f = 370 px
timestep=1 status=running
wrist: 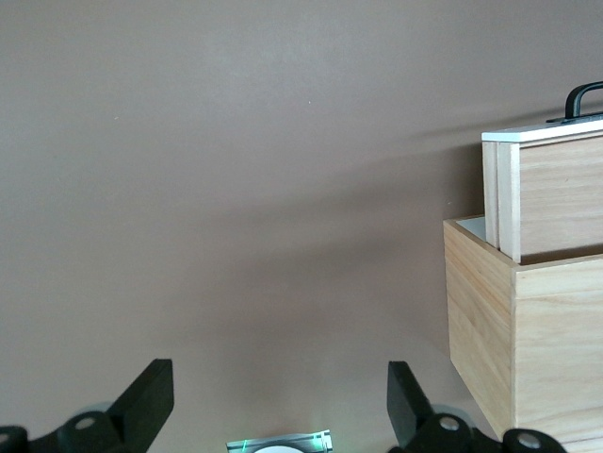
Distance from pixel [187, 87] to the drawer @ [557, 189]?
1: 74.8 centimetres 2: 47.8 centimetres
2
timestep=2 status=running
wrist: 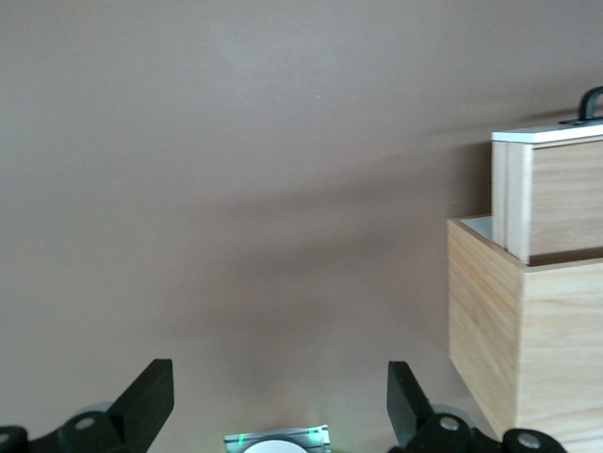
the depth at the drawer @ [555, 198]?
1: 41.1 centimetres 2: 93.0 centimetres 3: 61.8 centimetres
1
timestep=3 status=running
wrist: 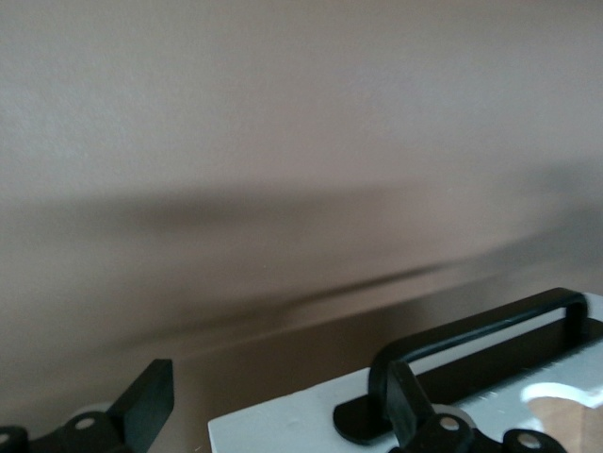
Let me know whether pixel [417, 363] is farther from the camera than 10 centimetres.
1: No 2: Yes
2
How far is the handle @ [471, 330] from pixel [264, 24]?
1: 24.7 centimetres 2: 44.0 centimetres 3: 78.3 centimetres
1
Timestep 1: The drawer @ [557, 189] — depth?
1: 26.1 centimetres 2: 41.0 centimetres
2
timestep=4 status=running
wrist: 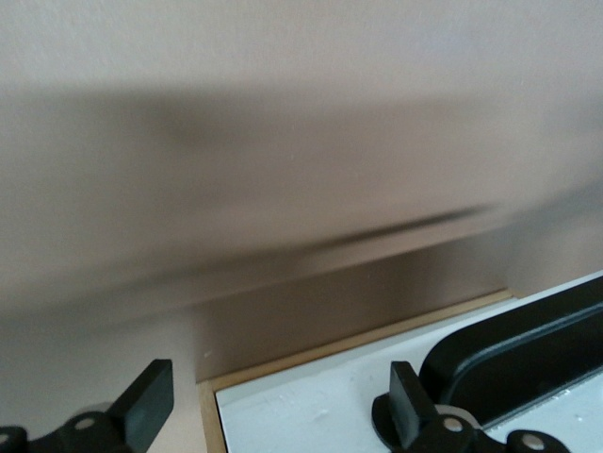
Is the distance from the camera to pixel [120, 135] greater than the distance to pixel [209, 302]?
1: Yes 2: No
2
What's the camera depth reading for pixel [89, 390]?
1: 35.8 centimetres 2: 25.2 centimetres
2
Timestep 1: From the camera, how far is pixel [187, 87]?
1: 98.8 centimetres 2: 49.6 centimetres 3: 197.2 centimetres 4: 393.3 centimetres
2
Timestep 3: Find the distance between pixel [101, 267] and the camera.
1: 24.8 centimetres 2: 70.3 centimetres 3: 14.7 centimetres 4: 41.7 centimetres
1
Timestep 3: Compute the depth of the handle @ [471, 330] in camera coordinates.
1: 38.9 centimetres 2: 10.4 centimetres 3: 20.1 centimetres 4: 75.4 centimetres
3
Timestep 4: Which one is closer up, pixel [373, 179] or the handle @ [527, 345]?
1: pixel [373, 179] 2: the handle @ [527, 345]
2
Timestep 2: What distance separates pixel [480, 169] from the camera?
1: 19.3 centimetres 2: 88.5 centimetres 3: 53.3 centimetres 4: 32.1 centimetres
3
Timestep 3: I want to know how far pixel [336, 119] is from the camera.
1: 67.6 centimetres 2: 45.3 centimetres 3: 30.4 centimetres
3
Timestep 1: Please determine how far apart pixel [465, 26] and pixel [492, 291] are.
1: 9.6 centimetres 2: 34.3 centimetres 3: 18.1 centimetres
2
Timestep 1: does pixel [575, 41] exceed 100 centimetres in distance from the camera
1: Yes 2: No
2
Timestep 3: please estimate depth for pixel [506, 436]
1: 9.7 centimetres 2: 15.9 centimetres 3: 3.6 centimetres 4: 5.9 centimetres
1
